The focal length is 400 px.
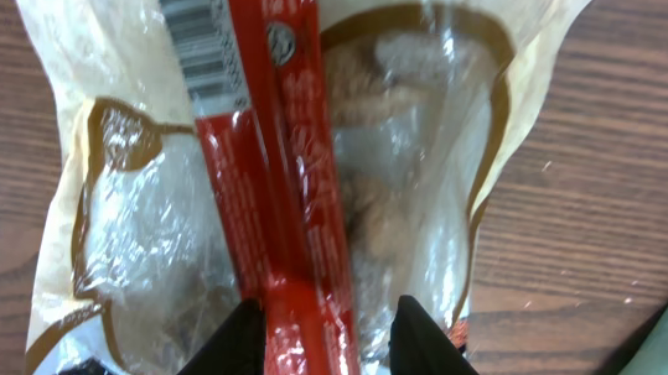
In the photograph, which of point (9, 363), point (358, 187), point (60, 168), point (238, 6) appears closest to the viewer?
point (238, 6)

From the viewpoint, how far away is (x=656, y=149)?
0.12m

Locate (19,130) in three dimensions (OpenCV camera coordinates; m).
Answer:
(-0.100, -0.018, 0.124)

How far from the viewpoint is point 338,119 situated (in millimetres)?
103

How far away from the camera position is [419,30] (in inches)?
3.96

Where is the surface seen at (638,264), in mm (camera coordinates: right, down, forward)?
(100, 25, 134)

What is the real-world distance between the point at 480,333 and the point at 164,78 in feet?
0.43

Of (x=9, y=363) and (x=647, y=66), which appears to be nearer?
(x=647, y=66)

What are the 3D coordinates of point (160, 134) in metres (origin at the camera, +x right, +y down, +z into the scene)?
(-0.048, -0.015, 0.109)

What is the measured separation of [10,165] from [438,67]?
13.7 centimetres

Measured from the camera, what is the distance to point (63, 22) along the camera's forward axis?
9.6cm

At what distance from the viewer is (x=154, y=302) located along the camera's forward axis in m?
0.11

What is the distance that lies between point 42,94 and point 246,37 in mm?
78

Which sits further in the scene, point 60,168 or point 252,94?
point 60,168

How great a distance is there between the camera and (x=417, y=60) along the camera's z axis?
0.335ft

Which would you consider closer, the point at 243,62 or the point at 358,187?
the point at 243,62

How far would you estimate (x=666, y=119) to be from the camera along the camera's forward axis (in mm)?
117

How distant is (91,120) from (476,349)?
0.15 meters

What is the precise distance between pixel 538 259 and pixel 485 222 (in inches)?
0.91

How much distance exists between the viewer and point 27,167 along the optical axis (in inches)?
5.05

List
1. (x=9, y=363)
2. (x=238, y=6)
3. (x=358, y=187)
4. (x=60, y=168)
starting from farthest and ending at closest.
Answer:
1. (x=9, y=363)
2. (x=60, y=168)
3. (x=358, y=187)
4. (x=238, y=6)

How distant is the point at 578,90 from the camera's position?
0.12 meters
